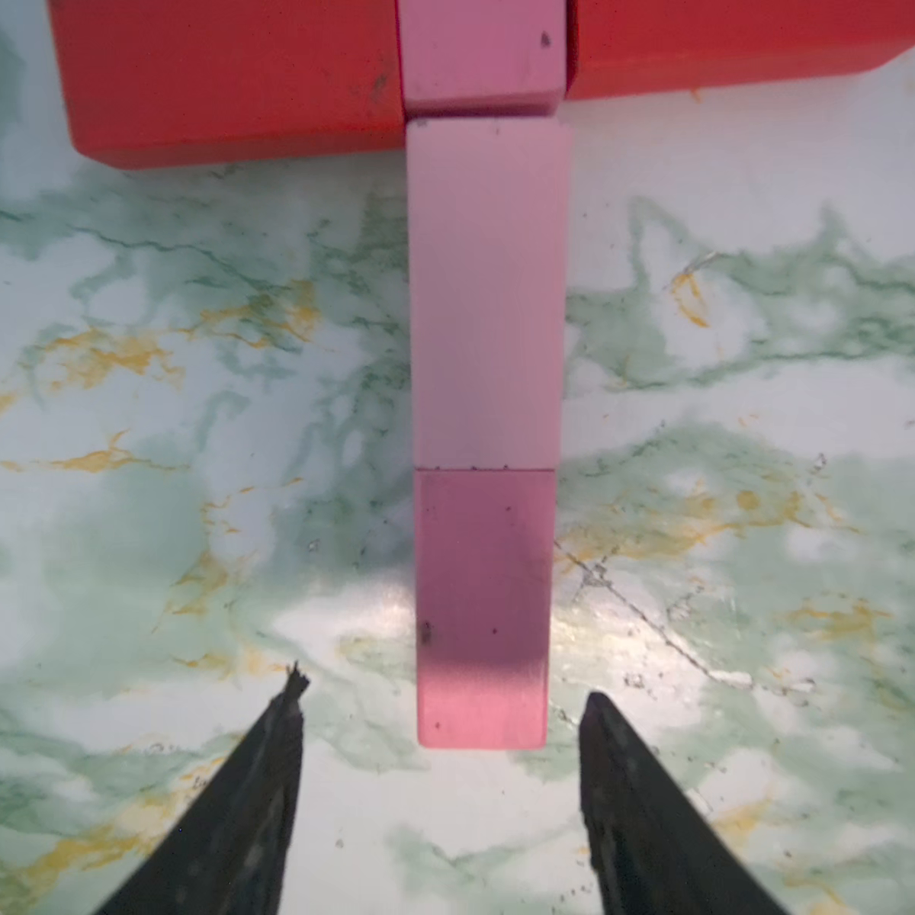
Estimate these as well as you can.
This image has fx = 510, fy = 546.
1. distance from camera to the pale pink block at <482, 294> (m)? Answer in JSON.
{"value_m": 0.095}
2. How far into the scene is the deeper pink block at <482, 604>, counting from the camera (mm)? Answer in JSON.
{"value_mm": 105}
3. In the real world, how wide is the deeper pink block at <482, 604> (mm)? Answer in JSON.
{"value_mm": 28}
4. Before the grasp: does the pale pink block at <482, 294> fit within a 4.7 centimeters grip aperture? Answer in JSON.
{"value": true}
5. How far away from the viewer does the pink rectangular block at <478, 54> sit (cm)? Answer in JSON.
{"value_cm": 8.8}
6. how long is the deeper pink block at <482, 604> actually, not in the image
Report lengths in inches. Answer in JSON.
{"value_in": 2.3}
